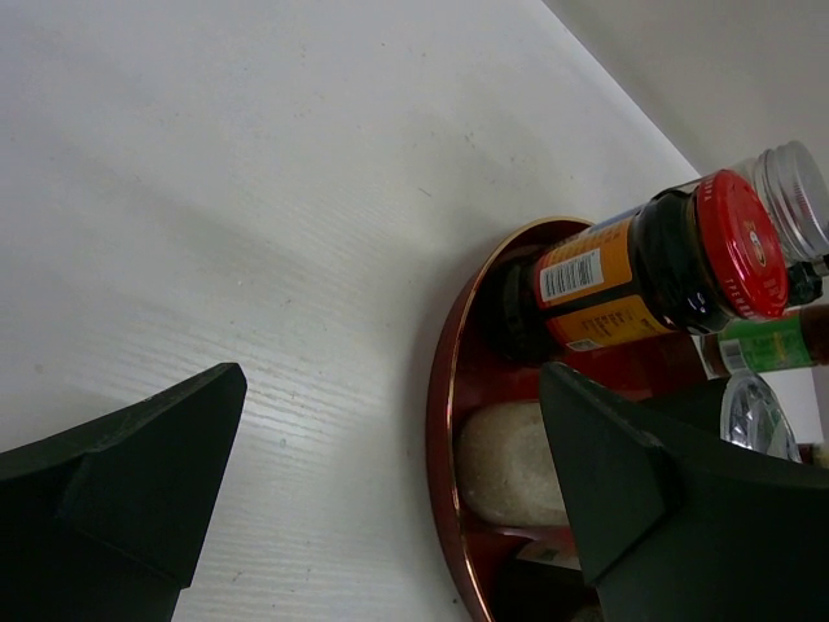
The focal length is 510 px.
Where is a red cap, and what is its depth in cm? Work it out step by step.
Position in the image: (741, 242)
Edge pixels: (717, 171), (766, 318)
Size in the image = sqrt((766 - 717)^2 + (318 - 171)^2) = 155 px
Physical size ≈ 6.2 cm
Depth = focal length * physical size / size in the image = 510 * 6.2 / 155 = 20.4 cm
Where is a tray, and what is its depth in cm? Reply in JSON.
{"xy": [470, 379], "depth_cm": 27.9}
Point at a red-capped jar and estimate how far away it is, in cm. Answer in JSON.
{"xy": [689, 262], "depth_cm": 20.1}
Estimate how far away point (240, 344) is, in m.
0.208
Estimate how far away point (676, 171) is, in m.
0.556
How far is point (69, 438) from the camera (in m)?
0.089
